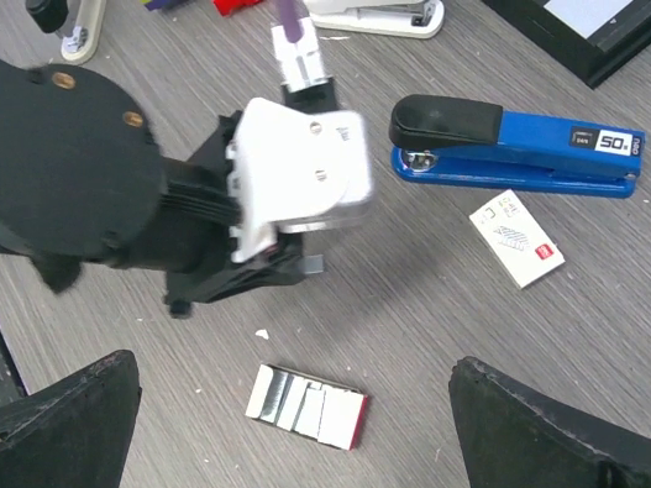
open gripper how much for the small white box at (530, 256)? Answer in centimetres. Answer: Around 3.1cm across.
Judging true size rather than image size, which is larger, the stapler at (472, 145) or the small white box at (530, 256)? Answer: The stapler, in real size.
